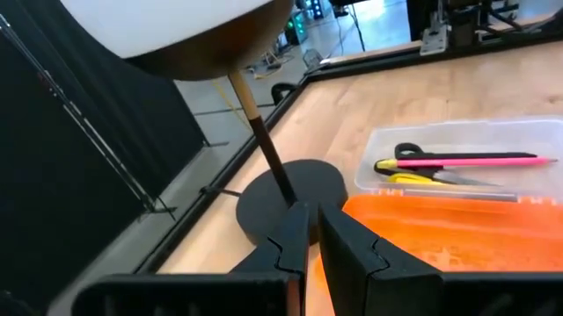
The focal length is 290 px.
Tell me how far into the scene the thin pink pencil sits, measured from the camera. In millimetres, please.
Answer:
309 mm
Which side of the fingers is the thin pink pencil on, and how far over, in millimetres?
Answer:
256 mm to the right
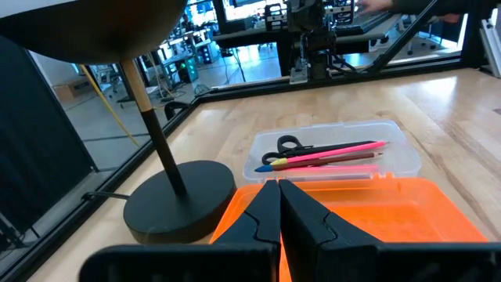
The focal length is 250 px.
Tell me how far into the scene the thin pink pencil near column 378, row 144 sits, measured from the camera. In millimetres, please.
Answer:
344 mm
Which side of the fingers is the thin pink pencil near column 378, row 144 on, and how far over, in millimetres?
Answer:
161 mm to the right
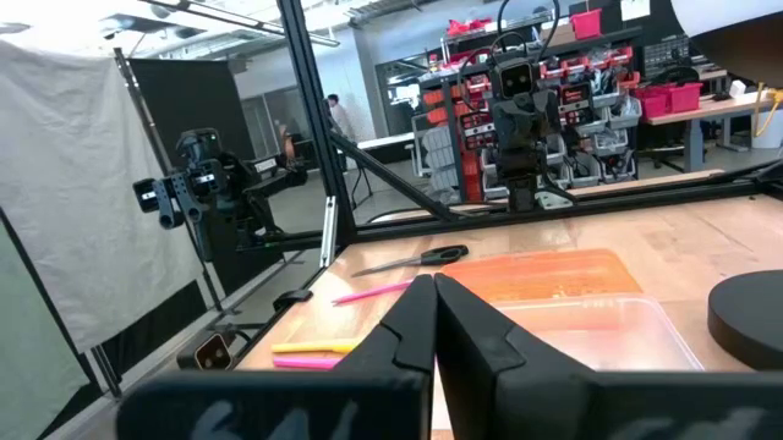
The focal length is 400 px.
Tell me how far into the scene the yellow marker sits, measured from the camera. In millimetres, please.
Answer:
470 mm
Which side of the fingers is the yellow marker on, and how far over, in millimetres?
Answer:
138 mm to the left
